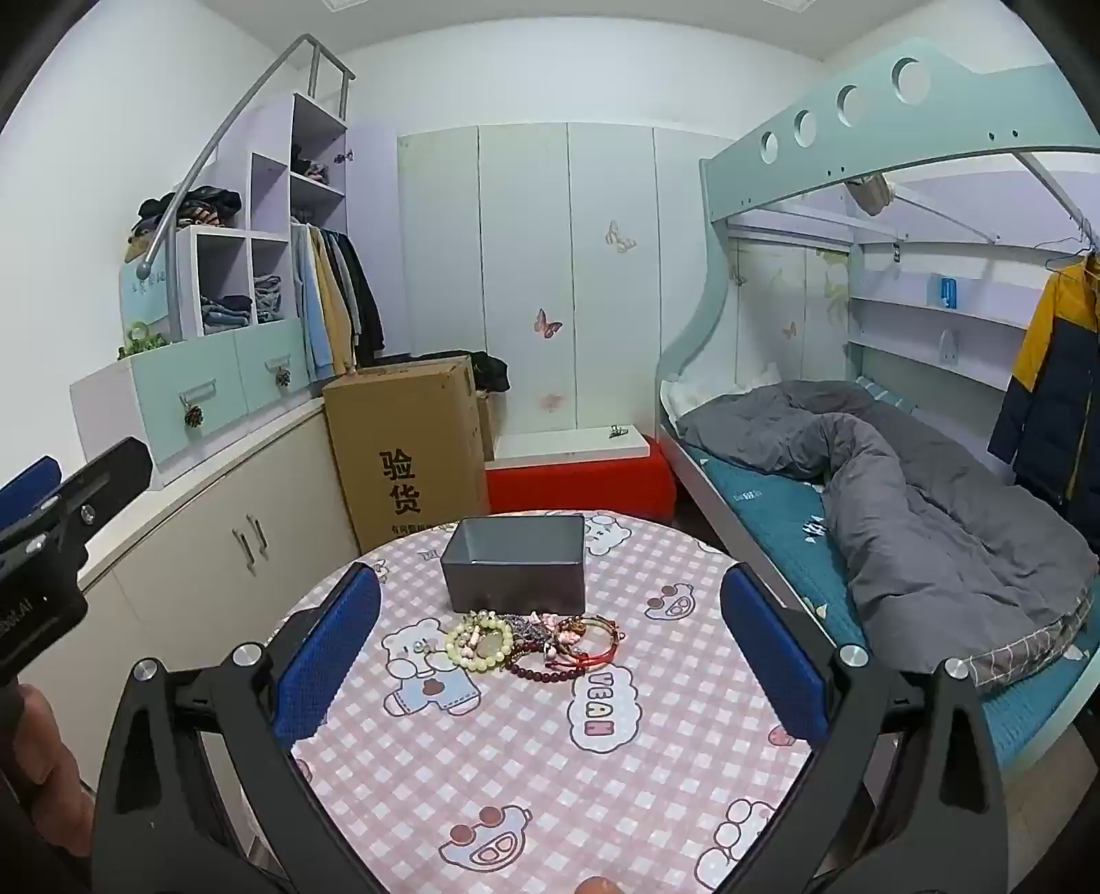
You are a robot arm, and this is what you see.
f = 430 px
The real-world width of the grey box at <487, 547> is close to 0.5ft.
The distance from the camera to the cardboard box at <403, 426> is 4.0ft.
